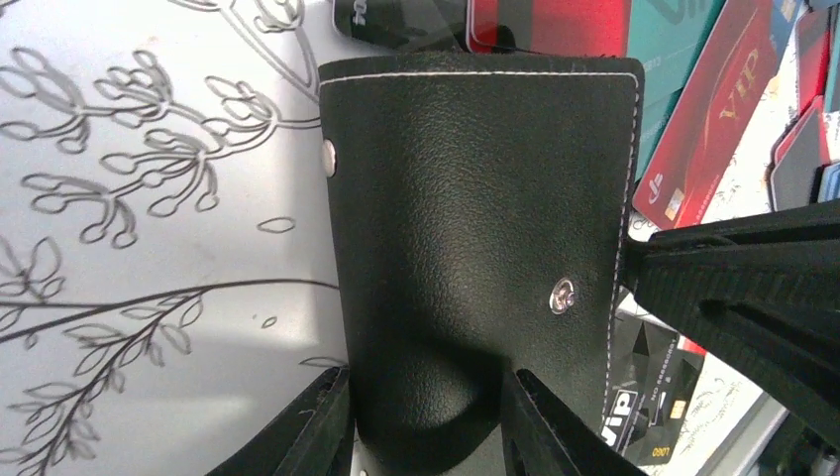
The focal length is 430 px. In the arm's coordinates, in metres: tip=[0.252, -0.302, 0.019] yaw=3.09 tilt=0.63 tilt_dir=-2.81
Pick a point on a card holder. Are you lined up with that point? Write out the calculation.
Card holder: at (482, 143)
Spot straight below the gripper: (430, 391)
Error right in the image ≈ 0.005 m
Error up in the image ≈ 0.053 m
Image right, in the arm's axes = (cos(yaw), sin(yaw)) = (cos(3.09), sin(3.09)) = (-0.999, 0.052)
Image up, in the arm's axes = (-sin(yaw), cos(yaw)) = (-0.052, -0.999)
Move = error right × image right + error up × image up = 0.005 × (-0.999, 0.052) + 0.053 × (-0.052, -0.999) = (-0.008, -0.053) m
Target = tip + move = (0.252, -0.302) + (-0.008, -0.053) = (0.244, -0.355) m
Length of the move = √((-0.008)² + (-0.053)²) = 0.054 m
Lined up (within 0.02 m)? 0.054 ≥ 0.02, so no
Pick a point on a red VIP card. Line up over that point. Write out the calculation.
Red VIP card: at (733, 73)
Spot straight below the gripper: (430, 391)
Error right in the image ≈ 0.142 m
Error up in the image ≈ 0.078 m
Image right, in the arm's axes = (cos(yaw), sin(yaw)) = (cos(3.09), sin(3.09)) = (-0.999, 0.052)
Image up, in the arm's axes = (-sin(yaw), cos(yaw)) = (-0.052, -0.999)
Move = error right × image right + error up × image up = 0.142 × (-0.999, 0.052) + 0.078 × (-0.052, -0.999) = (-0.146, -0.071) m
Target = tip + move = (0.252, -0.302) + (-0.146, -0.071) = (0.106, -0.373) m
Length of the move = √((-0.146)² + (-0.071)²) = 0.162 m
Lined up before moving (within 0.02 m)? 0.162 ≥ 0.02, so no
